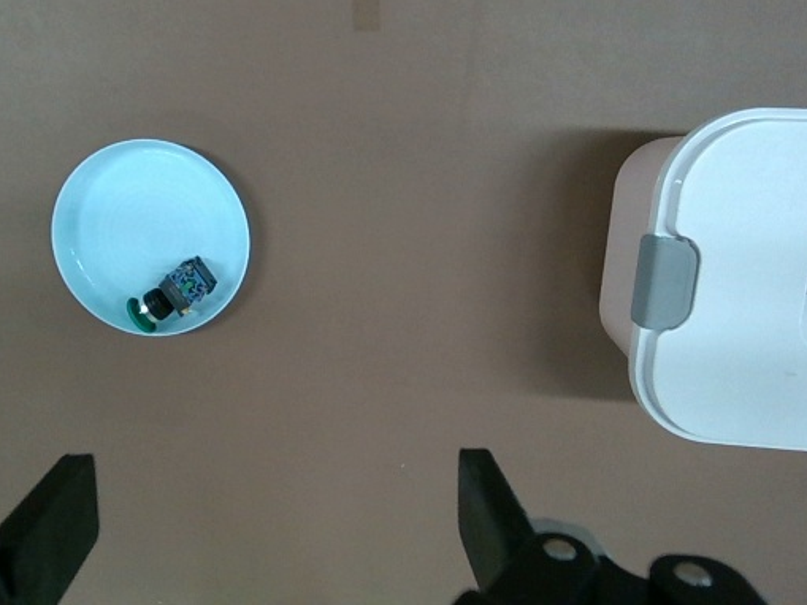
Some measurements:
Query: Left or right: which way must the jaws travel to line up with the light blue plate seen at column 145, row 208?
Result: Left
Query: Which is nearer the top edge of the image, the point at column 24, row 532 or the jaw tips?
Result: The jaw tips
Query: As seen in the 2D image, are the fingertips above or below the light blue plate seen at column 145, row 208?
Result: Below
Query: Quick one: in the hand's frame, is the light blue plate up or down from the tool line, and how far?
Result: Up: 4.8 cm
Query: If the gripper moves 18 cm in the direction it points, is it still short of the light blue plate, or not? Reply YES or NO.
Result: YES
